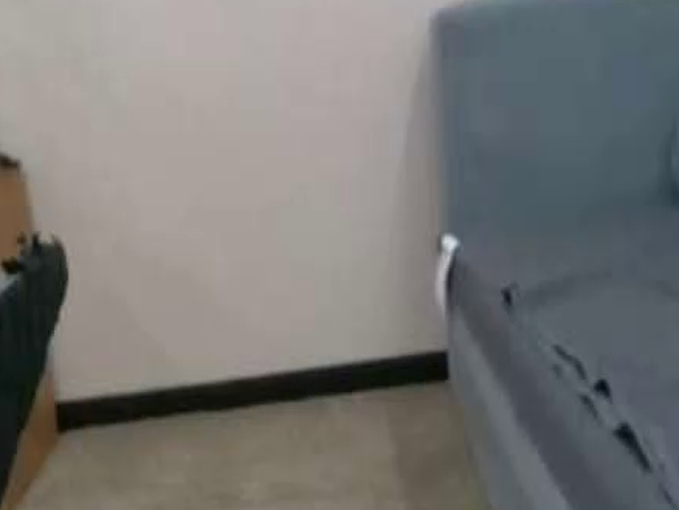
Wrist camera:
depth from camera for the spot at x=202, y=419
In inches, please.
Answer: 62.0in
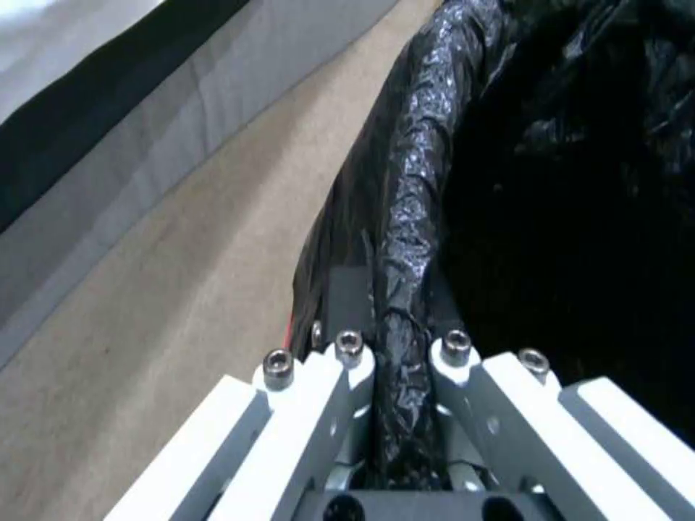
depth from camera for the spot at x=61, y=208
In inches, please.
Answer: 16.3in
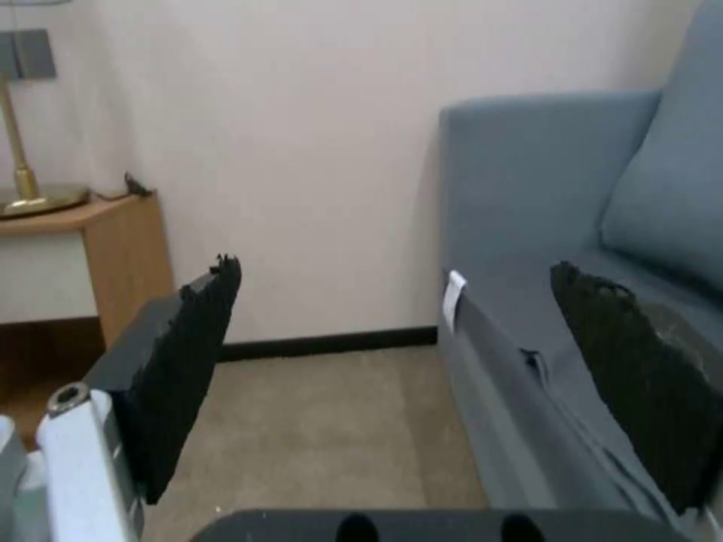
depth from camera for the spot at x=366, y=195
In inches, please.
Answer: 43.8in
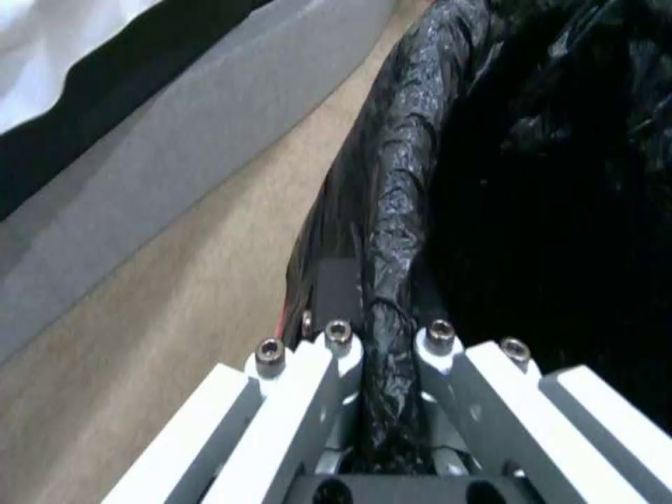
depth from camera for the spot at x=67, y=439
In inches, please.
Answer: 15.9in
